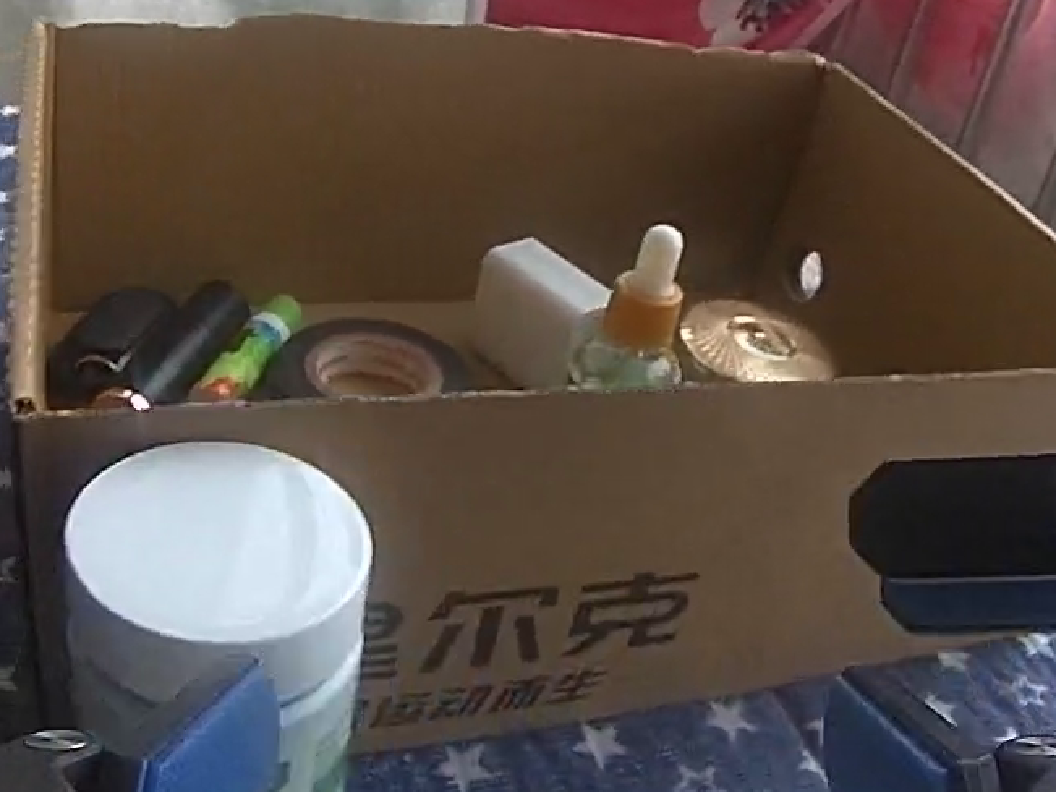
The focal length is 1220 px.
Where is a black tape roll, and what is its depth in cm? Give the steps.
Pixel: (365, 361)
Endpoints: (274, 359), (464, 359)
Apparent size = 464 − 274 = 190 px
True size ≈ 6.6 cm
Depth = focal length × true size / apparent size = 1220 × 6.6 / 190 = 42.4 cm
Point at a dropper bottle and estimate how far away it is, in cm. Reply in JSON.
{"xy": [627, 329], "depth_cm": 35.0}
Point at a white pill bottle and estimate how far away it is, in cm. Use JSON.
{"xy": [217, 561], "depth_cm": 19.1}
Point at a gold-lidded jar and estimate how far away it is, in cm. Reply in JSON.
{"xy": [753, 345], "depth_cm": 41.2}
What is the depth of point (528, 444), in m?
0.241
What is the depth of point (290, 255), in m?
0.437
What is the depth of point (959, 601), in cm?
17.4
